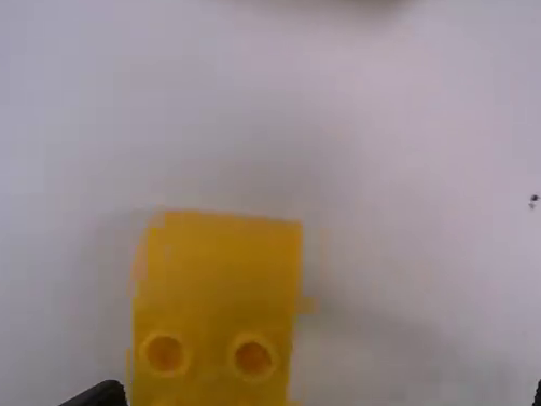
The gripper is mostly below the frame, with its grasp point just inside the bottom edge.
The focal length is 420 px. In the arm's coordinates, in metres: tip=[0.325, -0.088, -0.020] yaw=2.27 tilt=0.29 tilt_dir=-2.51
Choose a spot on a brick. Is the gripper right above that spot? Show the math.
Brick: pixel (214, 343)
Spot straight below the gripper: (330, 374)
Error right in the image ~ -0.022 m
Error up in the image ~ 0.019 m
Image right, in the arm's axes = (cos(yaw), sin(yaw)) = (cos(2.27), sin(2.27)) = (-0.644, 0.765)
Image up, in the arm's axes = (-sin(yaw), cos(yaw)) = (-0.765, -0.644)
Move = error right * image right + error up * image up = -0.022 * (-0.644, 0.765) + 0.019 * (-0.765, -0.644) = (0.000, -0.029) m
Target = tip + move = (0.325, -0.088) + (0.000, -0.029) = (0.325, -0.117) m
Distance to move = sqrt(0.000**2 + (-0.029)**2) = 0.029 m
Lined up (within 0.02 m)? 0.029 >= 0.02, so no
